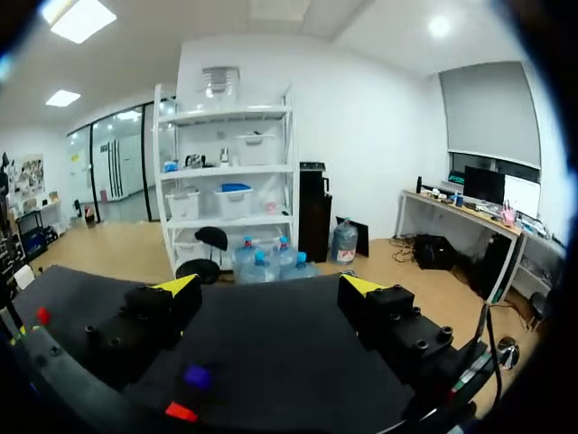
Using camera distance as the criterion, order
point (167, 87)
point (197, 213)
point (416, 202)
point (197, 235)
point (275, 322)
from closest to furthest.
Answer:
point (275, 322) → point (197, 235) → point (197, 213) → point (416, 202) → point (167, 87)

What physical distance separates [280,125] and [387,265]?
6.011 ft

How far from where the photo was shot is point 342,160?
6.323ft

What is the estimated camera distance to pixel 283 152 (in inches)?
73.20

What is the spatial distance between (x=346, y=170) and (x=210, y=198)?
1463 millimetres

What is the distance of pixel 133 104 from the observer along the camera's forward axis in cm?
240.3

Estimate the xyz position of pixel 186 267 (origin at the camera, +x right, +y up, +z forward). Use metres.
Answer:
(-0.615, -0.398, 1.184)

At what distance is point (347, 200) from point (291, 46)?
1881mm

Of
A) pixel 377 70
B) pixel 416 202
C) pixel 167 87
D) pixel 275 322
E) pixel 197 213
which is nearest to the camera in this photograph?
pixel 275 322

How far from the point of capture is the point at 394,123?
1.821 meters

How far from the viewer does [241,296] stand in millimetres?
418

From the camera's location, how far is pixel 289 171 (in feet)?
4.855

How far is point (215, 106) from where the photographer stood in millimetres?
1319

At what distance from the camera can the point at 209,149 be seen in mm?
1803

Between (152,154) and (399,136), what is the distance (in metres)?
3.908

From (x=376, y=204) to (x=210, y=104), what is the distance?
2.090 metres

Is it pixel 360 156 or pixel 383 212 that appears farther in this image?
pixel 383 212

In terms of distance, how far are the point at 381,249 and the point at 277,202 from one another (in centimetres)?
138.7

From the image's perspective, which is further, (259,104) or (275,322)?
(259,104)

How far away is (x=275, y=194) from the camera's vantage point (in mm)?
1979

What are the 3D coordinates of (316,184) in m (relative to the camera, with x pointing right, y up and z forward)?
(0.412, 0.248, 1.862)

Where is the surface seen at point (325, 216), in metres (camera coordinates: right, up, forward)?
(0.483, -0.064, 1.787)

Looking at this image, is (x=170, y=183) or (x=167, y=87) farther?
(x=167, y=87)
